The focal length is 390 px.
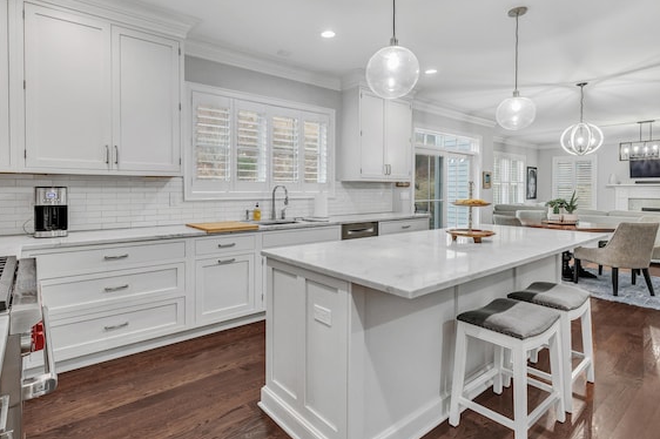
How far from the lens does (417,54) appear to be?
3.95 meters

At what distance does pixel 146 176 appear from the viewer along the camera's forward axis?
3.29m

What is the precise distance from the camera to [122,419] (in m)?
2.10

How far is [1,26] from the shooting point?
2381 millimetres

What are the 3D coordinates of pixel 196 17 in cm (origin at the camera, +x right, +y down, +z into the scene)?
(-106, -160, 305)

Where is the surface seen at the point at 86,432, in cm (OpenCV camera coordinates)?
(-123, 107, 200)

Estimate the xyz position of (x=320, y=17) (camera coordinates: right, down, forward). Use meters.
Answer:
(-0.08, -1.63, 3.11)

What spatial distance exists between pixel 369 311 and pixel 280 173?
277cm

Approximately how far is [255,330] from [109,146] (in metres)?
1.86

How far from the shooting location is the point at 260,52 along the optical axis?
381cm

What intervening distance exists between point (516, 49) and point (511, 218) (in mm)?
3161

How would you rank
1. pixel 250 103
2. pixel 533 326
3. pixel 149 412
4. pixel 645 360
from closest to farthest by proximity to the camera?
pixel 533 326 < pixel 149 412 < pixel 645 360 < pixel 250 103

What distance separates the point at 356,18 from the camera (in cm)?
313

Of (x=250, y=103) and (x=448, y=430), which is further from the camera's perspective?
(x=250, y=103)

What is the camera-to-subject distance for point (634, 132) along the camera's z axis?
27.9 ft

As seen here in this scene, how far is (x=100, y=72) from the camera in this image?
2.76 m

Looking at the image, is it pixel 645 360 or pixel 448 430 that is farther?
pixel 645 360

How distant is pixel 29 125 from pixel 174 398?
6.50 ft

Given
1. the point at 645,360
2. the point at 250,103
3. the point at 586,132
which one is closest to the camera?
the point at 645,360

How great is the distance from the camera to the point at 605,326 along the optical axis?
3569mm

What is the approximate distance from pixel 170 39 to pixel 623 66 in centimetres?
461

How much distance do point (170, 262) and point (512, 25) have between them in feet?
11.0

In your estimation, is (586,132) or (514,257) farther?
(586,132)
